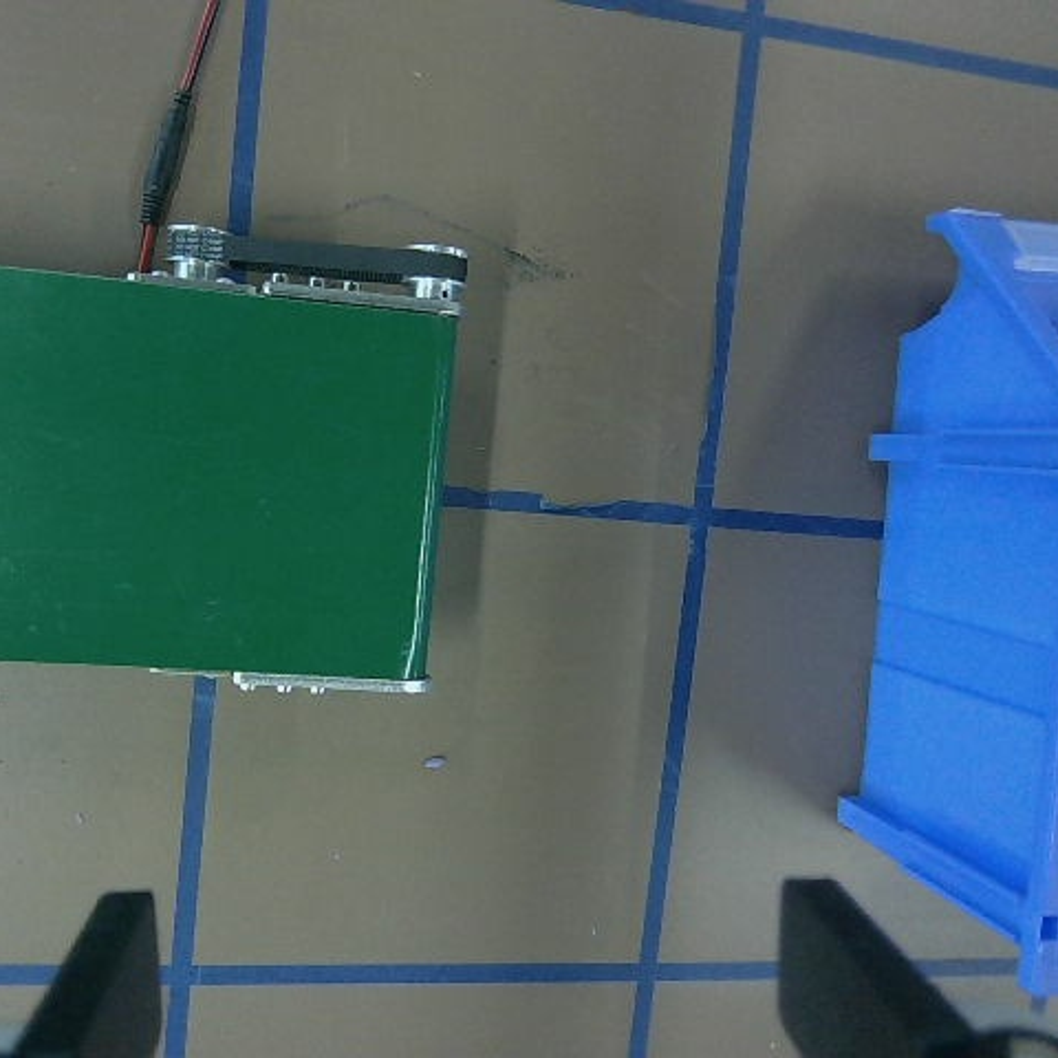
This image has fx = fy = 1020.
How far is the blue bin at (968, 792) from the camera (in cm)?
45.9
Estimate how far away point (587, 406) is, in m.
0.49
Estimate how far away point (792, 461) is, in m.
0.51
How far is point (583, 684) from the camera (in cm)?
50.5
